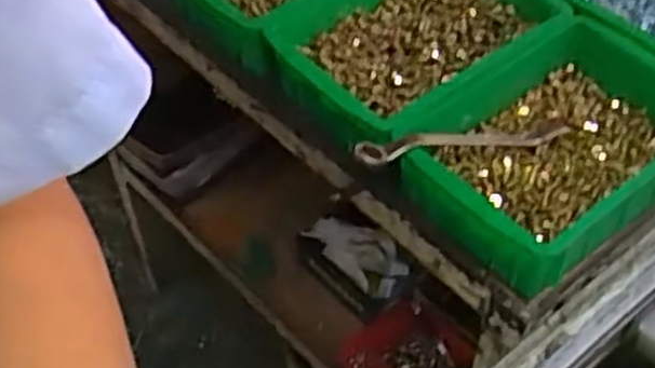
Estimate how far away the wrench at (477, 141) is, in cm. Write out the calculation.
Edges: (353, 156), (573, 128)
Physical span across the line of sight ≈ 19.0 cm
Apparent span = sqrt((573 - 353)^2 + (156 - 128)^2) = 222 px
Focal length ≈ 840 px
Depth = focal length * physical span / apparent span = 840 * 19.0 / 222 = 71.9 cm
